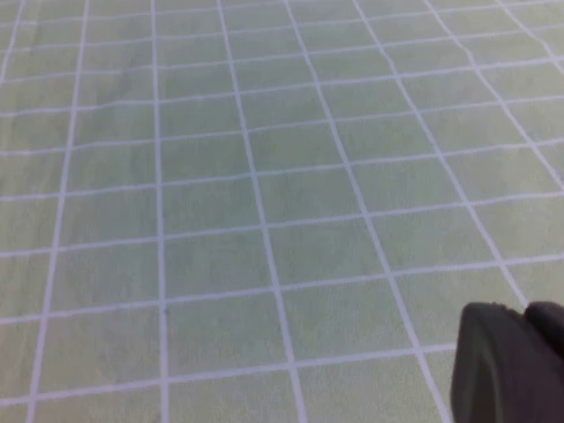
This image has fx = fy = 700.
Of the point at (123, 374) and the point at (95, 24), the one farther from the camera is the point at (95, 24).
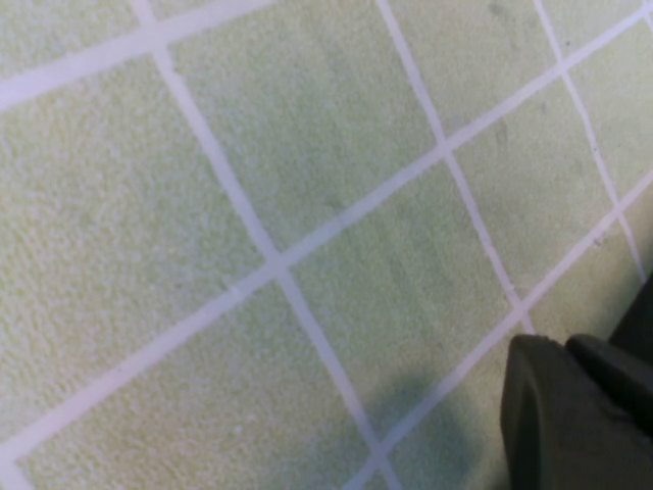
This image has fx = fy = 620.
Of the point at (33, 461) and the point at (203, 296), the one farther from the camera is the point at (203, 296).
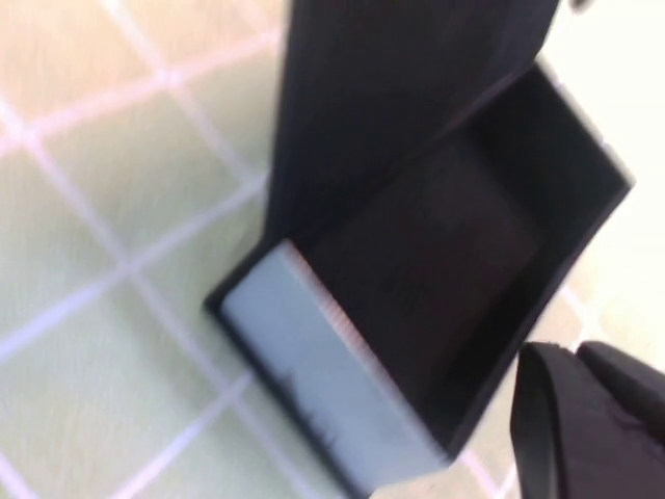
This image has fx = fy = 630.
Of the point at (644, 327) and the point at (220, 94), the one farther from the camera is the point at (644, 327).
